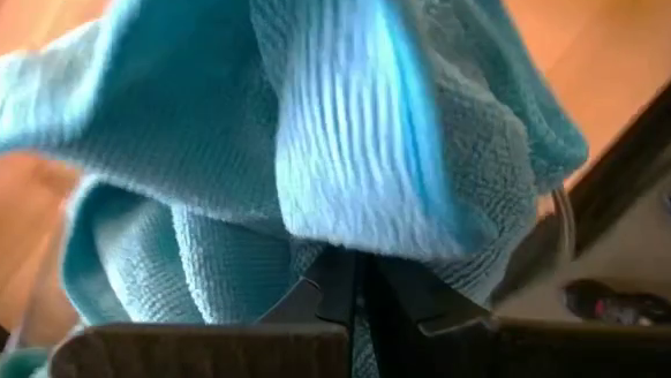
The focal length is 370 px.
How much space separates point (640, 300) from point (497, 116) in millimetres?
197

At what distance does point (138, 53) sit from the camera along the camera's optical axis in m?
0.08

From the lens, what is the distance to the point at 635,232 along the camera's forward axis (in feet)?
0.66

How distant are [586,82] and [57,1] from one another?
1.056 ft

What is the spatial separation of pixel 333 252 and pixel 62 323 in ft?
0.88

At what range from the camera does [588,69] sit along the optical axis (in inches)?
7.85

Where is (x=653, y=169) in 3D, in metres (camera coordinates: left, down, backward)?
(-0.165, -0.010, -0.196)

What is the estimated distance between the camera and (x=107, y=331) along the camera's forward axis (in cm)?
3.4

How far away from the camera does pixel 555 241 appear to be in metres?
0.21

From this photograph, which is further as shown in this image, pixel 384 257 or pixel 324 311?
pixel 384 257

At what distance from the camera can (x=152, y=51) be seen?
0.08 meters

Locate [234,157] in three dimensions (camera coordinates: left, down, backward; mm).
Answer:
(25, -8, -92)

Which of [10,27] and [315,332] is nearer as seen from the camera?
[315,332]

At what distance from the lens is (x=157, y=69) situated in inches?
3.32

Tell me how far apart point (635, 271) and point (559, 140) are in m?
0.16

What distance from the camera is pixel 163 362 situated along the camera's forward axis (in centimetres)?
3.5

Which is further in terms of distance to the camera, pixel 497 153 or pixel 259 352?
pixel 497 153
